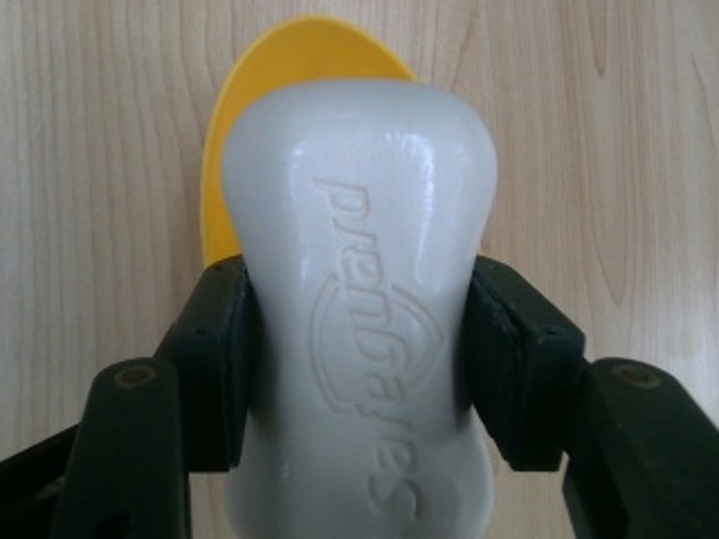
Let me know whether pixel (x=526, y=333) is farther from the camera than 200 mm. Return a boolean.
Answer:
False
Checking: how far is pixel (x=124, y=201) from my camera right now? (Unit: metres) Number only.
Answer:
0.169
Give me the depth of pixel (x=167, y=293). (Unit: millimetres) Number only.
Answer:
172
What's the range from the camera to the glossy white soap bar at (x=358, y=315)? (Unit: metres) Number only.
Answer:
0.079
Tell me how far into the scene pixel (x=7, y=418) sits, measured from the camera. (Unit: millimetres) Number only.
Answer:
156
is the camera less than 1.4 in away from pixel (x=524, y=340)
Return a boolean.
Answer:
False
